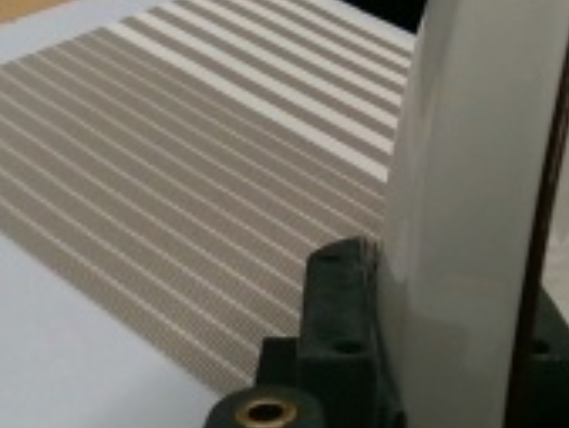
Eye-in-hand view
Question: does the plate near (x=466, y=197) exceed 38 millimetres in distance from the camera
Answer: Yep

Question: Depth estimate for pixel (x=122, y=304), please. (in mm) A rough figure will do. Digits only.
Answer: 294

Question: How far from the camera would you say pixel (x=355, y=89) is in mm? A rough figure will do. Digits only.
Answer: 433

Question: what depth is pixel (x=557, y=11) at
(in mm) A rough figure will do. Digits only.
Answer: 65

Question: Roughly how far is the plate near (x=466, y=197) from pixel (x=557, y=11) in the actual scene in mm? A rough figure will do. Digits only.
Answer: 18

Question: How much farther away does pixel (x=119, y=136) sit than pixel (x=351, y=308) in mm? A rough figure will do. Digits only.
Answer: 284

